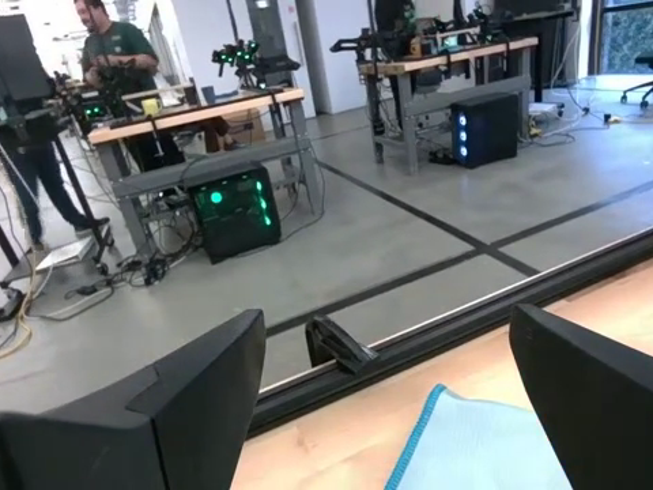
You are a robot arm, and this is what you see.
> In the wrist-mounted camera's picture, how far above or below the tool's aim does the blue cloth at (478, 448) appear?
Down: 15.5 cm
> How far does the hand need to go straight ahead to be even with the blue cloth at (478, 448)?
Roughly 11.9 cm
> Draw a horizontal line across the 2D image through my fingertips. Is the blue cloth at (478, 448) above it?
No
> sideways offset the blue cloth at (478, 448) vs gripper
Right: 7.3 cm
